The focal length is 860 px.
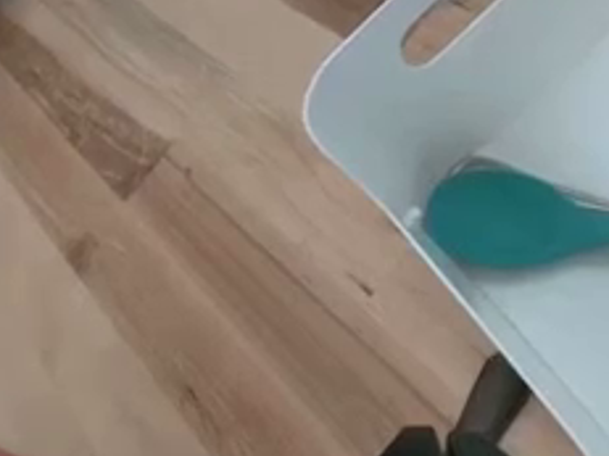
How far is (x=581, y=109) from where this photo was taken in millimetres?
321

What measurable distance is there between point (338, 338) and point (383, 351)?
2.2 centimetres

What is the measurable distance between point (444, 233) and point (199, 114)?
7.30 inches

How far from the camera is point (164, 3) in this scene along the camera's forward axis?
517 mm

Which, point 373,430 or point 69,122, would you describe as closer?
point 373,430

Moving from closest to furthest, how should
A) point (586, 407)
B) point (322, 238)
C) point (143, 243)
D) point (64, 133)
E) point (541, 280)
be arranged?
point (586, 407) < point (541, 280) < point (322, 238) < point (143, 243) < point (64, 133)

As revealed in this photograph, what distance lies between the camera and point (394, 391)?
1.029 ft

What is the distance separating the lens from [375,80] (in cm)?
29.6

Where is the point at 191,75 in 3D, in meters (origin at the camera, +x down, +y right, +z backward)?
(-0.080, -0.059, -0.473)

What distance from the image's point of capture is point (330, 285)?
13.94 inches

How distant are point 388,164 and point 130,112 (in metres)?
0.220

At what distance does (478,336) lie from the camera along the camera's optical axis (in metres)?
0.304

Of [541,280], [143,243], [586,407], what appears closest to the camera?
[586,407]

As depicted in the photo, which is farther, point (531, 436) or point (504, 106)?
point (504, 106)

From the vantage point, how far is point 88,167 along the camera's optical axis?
0.487 m

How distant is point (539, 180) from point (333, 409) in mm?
115

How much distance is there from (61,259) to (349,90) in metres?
0.232

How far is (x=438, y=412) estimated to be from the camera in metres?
0.299

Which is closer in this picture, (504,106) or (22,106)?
(504,106)

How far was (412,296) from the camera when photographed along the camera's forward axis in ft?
1.078

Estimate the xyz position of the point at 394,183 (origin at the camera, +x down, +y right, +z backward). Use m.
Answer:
(-0.016, 0.033, -0.317)

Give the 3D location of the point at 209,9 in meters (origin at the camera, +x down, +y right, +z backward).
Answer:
(-0.118, -0.051, -0.490)

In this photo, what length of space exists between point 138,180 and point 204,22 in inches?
3.84
